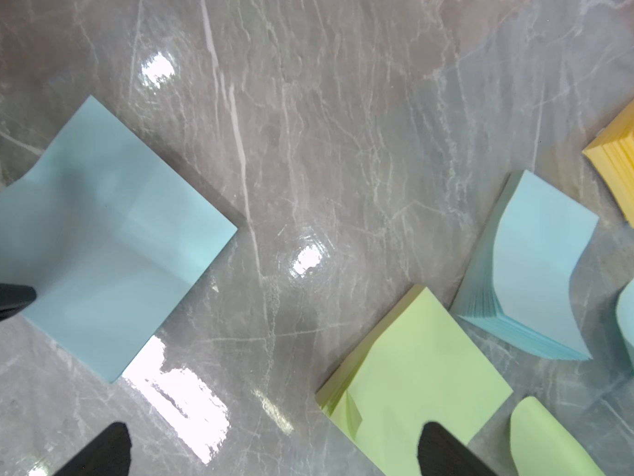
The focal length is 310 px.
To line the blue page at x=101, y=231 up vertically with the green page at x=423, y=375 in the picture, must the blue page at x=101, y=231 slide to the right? yes
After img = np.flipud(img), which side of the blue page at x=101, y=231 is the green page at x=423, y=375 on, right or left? right
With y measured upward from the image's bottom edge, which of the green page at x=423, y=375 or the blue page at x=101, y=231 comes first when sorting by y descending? the blue page
